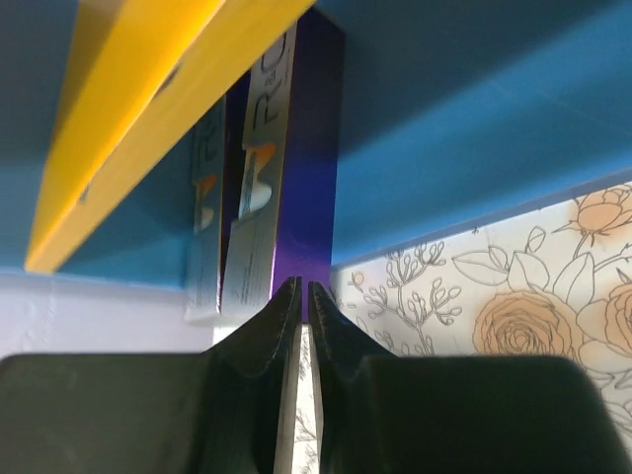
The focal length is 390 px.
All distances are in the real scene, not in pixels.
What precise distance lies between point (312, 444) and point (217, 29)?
0.218 m

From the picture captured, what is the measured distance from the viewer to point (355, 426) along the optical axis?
1.95 inches

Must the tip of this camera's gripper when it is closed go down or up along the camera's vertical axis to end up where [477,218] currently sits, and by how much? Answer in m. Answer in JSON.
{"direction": "up", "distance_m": 0.027}

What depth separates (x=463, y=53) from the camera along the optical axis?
0.180m

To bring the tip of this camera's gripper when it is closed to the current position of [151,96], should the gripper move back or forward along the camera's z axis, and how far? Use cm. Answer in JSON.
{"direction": "back", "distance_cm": 6.6}

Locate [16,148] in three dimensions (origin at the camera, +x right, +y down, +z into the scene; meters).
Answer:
(-0.178, -0.056, 0.233)

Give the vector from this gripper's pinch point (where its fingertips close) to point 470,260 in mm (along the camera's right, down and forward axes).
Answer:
(73, -9, 21)

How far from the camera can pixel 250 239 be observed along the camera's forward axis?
21.3 cm

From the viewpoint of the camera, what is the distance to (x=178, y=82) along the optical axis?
8.0cm

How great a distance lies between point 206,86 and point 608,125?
13.3 centimetres

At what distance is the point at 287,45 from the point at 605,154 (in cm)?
16.2

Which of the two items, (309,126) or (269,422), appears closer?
(269,422)

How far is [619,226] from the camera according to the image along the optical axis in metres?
0.132

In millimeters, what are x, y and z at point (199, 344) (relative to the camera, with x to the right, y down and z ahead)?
(-101, 97, 362)

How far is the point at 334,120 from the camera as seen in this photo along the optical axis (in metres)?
0.227

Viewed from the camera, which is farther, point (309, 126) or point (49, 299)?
point (49, 299)

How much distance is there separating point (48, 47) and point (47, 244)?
164 mm

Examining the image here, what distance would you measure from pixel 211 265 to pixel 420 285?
12.5 centimetres

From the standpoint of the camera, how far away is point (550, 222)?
148mm

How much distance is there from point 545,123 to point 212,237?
0.186 meters

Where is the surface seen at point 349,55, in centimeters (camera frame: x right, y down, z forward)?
(2.6, -11.5, 24.1)

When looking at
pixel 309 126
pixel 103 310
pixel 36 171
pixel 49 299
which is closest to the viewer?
pixel 309 126

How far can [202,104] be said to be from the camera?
0.288ft

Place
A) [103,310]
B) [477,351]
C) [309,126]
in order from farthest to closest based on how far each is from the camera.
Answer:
[103,310]
[309,126]
[477,351]

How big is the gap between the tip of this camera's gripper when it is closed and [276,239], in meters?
0.051

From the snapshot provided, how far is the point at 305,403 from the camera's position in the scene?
0.232 metres

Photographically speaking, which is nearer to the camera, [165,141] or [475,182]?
[165,141]
